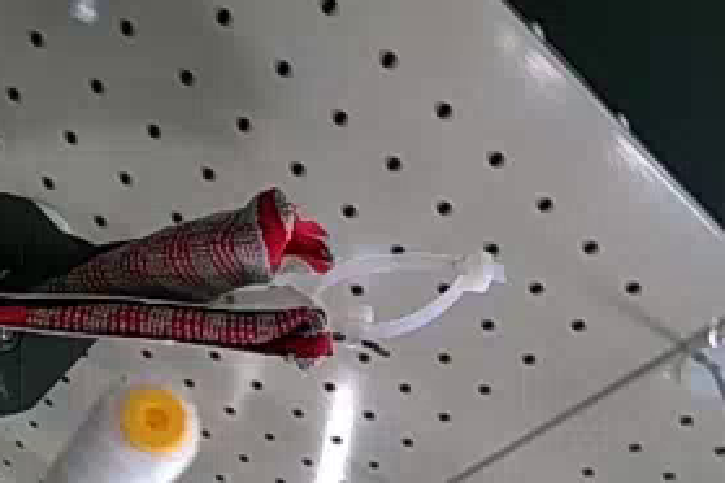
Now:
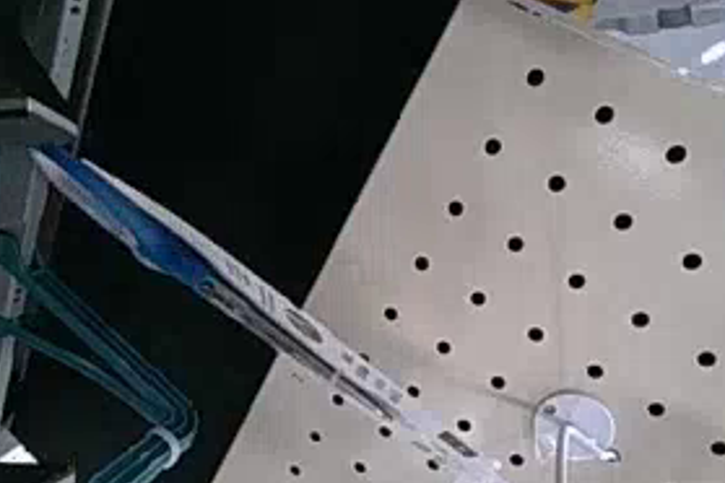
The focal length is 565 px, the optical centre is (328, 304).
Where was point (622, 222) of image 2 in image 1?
[41, 39]
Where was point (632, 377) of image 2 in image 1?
[76, 191]
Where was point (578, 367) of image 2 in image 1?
[33, 178]
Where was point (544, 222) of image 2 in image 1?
out of view
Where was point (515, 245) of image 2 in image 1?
out of view
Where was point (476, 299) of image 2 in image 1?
out of view
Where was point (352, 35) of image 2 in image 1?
out of view
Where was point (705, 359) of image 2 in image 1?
[131, 179]
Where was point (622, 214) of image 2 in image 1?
[34, 30]
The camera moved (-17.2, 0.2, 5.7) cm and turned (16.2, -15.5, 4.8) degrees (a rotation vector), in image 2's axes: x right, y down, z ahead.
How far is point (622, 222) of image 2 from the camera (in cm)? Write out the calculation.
Match in image 1: (41, 39)
Lens distortion: small
With the camera's turn undone = (41, 39) rotated by (-16.2, 15.5, -4.8) degrees = (217, 245)
Shift in x = 217 − 622 = -405 px
Pixels from centre = 217 − 328 = -111 px
Depth = (focal length × move right − pixels from centre × move ahead) ÷ shift = (565 × (-17.2) − (-111) × 5.7) ÷ (-405) = (-9718 − (-632.7)) ÷ (-405) = -9085.3 ÷ (-405) = 22.4 cm
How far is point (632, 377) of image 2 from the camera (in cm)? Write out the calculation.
Match in image 1: (76, 191)
Lens distortion: small
With the camera's turn undone = (76, 191) rotated by (-16.2, 15.5, -4.8) degrees = (244, 369)
Shift in x = 244 − 632 = -388 px
Pixels from centre = 244 − 328 = -84 px
Depth = (focal length × move right − pixels from centre × move ahead) ÷ shift = (565 × (-17.2) − (-84) × 5.7) ÷ (-388) = (-9718 − (-478.8)) ÷ (-388) = -9239.2 ÷ (-388) = 23.8 cm
